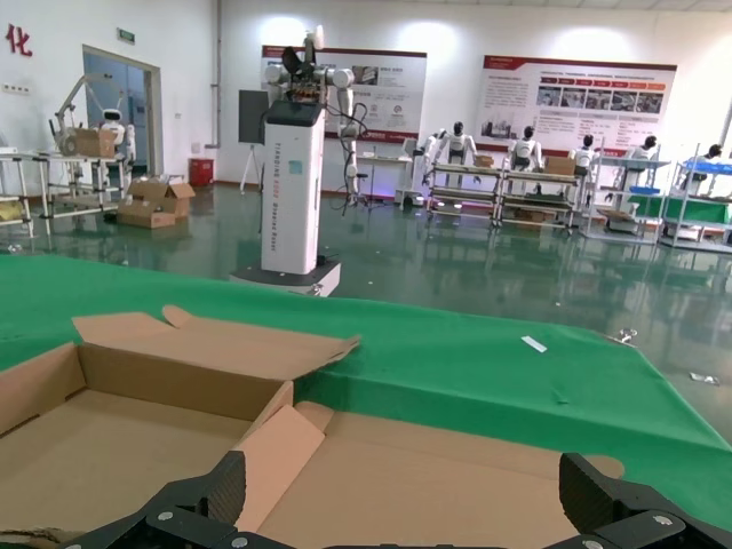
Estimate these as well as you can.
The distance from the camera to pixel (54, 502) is 34 cm.
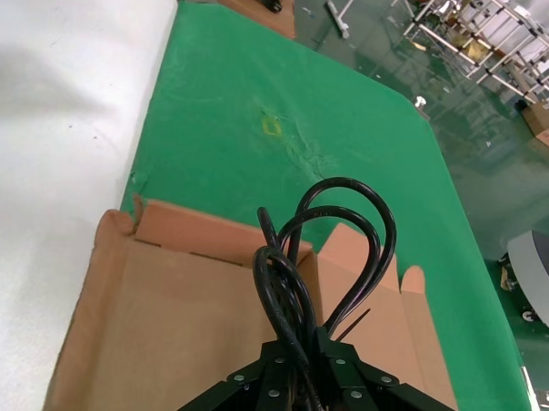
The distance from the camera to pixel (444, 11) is 390 cm.
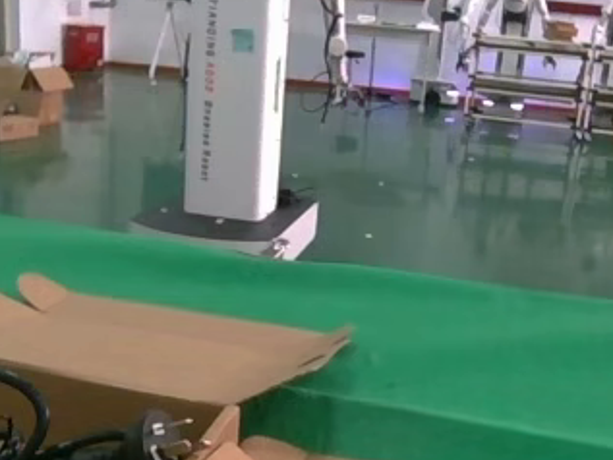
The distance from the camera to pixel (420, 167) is 469 cm.
